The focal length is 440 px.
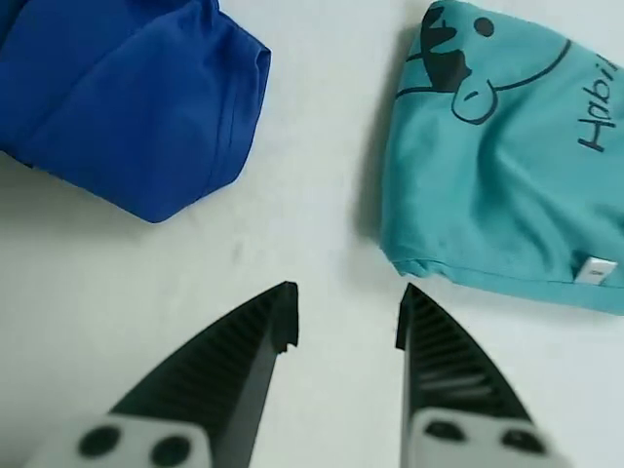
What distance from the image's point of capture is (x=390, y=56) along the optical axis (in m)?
0.242

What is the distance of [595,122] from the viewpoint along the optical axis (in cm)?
22.7

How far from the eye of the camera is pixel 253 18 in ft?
0.769

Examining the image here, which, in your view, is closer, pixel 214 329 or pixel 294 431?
pixel 214 329

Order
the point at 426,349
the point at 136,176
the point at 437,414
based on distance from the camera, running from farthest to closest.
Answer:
the point at 136,176
the point at 426,349
the point at 437,414

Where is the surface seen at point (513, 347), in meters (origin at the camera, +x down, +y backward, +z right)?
(0.062, -0.243, 0.105)

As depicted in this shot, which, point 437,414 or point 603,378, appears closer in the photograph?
point 437,414

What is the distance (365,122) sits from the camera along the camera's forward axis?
0.238m

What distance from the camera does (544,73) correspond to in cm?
22.8

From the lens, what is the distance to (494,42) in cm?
22.1

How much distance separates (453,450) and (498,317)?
188 millimetres

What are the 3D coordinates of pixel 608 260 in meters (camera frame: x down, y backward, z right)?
(0.013, -0.215, 0.139)

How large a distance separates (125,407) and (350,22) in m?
0.222

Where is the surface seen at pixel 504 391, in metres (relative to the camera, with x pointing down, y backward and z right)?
(0.031, -0.088, 0.036)

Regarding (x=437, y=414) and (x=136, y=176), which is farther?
(x=136, y=176)

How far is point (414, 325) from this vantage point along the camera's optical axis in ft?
0.371

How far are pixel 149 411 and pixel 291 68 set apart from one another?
196mm

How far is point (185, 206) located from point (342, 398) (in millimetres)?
128

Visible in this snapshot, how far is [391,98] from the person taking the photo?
0.241 meters

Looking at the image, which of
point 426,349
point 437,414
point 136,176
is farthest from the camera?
point 136,176

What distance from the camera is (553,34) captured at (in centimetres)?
23.1

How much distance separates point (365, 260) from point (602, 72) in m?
0.163

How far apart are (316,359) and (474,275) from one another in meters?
0.091
